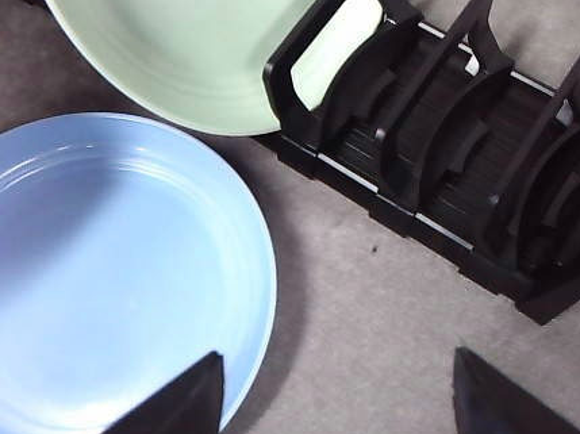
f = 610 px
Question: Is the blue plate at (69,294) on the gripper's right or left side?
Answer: left

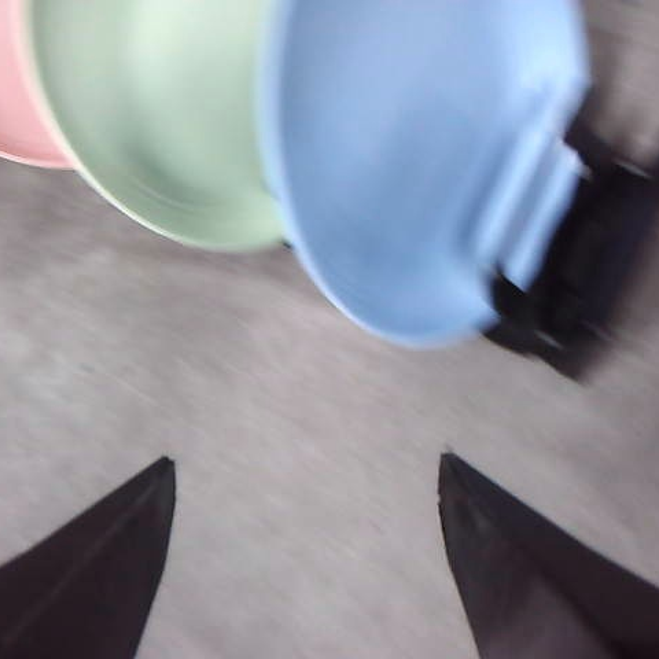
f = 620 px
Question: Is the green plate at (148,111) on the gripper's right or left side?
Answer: left

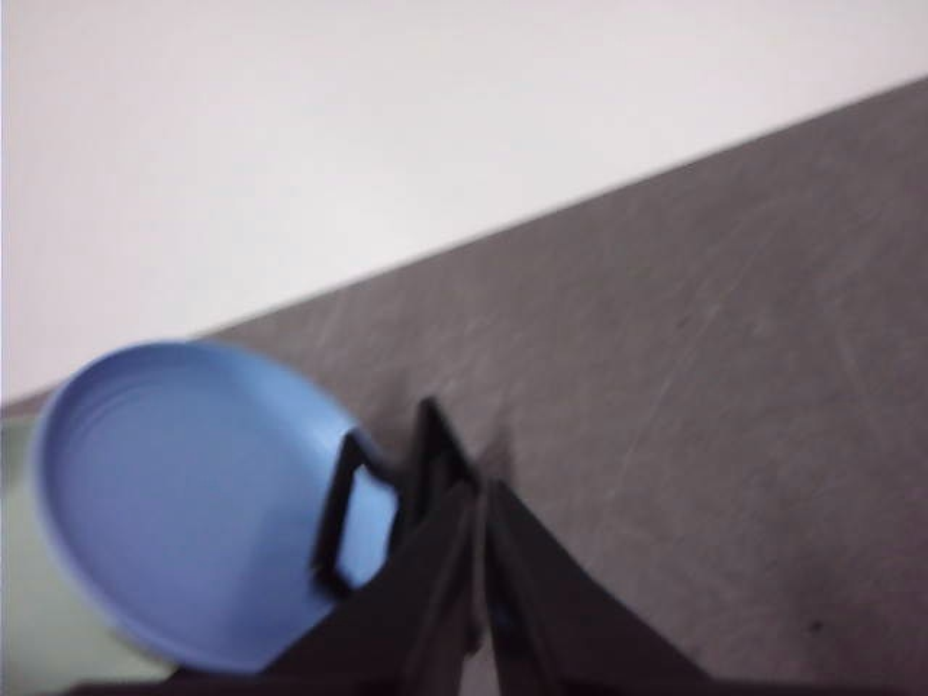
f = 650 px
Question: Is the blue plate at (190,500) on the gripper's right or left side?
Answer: left

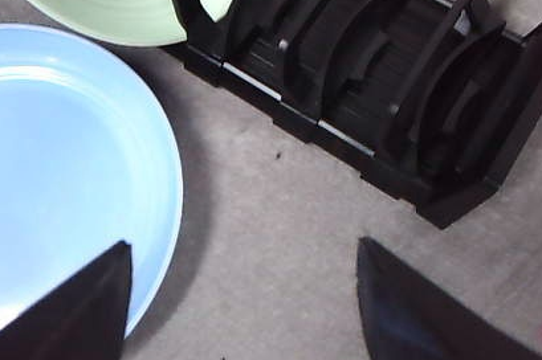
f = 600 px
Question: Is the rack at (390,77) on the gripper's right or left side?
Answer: right

